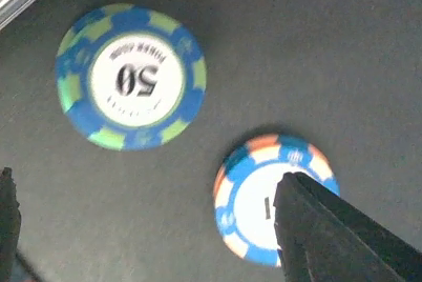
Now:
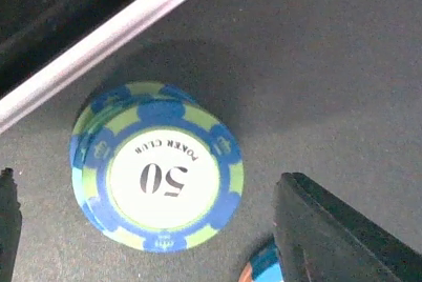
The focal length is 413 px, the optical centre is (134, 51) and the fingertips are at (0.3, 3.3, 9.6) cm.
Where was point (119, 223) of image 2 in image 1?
[101, 123]
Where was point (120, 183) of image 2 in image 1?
[100, 87]
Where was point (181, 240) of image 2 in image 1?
[156, 135]
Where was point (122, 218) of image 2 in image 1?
[103, 117]
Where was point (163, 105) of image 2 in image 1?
[132, 14]
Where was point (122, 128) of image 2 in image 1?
[99, 36]
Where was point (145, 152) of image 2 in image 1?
[120, 57]
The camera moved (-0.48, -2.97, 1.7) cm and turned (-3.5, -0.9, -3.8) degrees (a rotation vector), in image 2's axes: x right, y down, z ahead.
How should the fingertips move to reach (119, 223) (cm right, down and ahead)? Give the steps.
In image 1: (101, 123)
Lens distortion: small
With the camera's turn undone = (101, 123) rotated by (3.5, 0.9, 3.8) degrees = (104, 95)
Parallax in y = 95 − 223 = -128 px
Pixels from centre = 95 − 51 = 44 px
Depth = (focal length × move down − pixels from centre × move ahead) ÷ parallax = (413 × (-2.97) − 44 × 1.7) ÷ (-128) = (-1226.61 − 74.8) ÷ (-128) = -1301.41 ÷ (-128) = 10.2 cm
Right of the camera = (x − centre x) × depth ÷ focal length = (119 − 134) × 10.2 ÷ 413 = -0.4 cm
Down from the camera = (y − centre y) × depth ÷ focal length = (223 − 51) × 10.2 ÷ 413 = 4.2 cm
From the fingertips = (right, down, depth) − fingertips = (-0.4, 4.2, 10.2) − (0.3, 3.3, 9.6) = (-0.7, 0.9, 0.6) cm
Would the fingertips close on that exact spot? maybe
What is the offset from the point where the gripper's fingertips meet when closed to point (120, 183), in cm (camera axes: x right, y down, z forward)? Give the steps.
In image 1: (100, 87)
Lens distortion: small
With the camera's turn undone = (100, 87) rotated by (3.5, 0.9, 3.8) degrees = (105, 60)
Parallax in y = 60 − 183 = -123 px
Pixels from centre = 60 − 51 = 9 px
Depth = (focal length × move down − pixels from centre × move ahead) ÷ parallax = (413 × (-2.97) − 9 × 1.7) ÷ (-123) = (-1226.61 − 15.3) ÷ (-123) = -1241.91 ÷ (-123) = 10.1 cm
Right of the camera = (x − centre x) × depth ÷ focal length = (120 − 134) × 10.1 ÷ 413 = -0.3 cm
Down from the camera = (y − centre y) × depth ÷ focal length = (183 − 51) × 10.1 ÷ 413 = 3.2 cm
From the fingertips = (right, down, depth) − fingertips = (-0.3, 3.2, 10.1) − (0.3, 3.3, 9.6) = (-0.6, -0.1, 0.5) cm
Would the fingertips close on that exact spot? maybe
